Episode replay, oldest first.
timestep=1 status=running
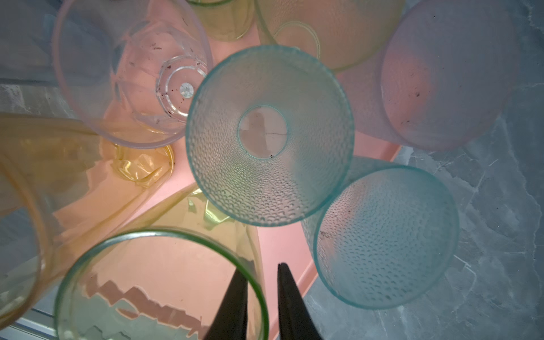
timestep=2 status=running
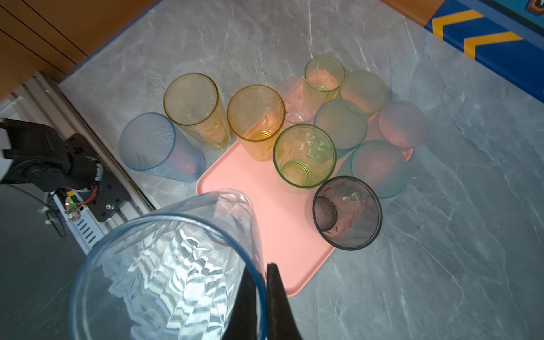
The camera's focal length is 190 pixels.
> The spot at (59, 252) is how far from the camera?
Depth: 14.7 inches.
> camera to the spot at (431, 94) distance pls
Close to 16.6 inches.
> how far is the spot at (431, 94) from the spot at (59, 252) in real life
Looks like 32.7 inches.
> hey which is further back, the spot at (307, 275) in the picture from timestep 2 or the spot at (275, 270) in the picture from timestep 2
The spot at (307, 275) in the picture from timestep 2 is more distant.
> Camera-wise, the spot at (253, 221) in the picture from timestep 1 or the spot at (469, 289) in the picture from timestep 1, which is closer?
That's the spot at (253, 221) in the picture from timestep 1.
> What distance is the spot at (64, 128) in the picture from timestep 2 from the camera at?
I'd estimate 17.3 inches.
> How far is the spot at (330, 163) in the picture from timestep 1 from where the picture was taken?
3.7 inches.
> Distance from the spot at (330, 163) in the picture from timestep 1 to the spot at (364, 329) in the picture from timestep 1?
It comes to 11.4 inches.
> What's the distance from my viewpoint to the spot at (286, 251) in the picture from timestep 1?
Somewhere near 9.0 inches.
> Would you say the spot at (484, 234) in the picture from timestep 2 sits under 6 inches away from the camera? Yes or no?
no
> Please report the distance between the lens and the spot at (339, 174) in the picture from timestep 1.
I'd say 3.7 inches.
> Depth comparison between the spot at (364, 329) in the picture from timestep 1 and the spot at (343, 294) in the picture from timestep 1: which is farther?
It's the spot at (364, 329) in the picture from timestep 1.
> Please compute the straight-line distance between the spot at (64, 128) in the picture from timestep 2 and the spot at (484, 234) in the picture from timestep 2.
About 35.1 inches.
